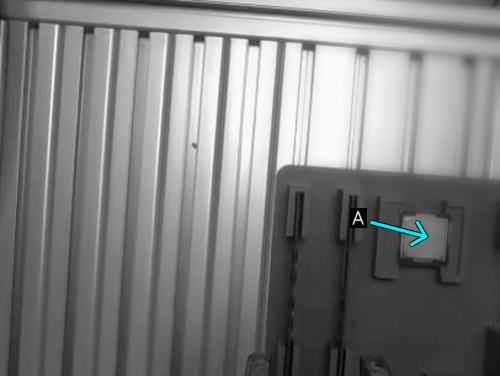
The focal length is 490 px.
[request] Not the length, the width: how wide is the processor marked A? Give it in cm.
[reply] 3.3cm
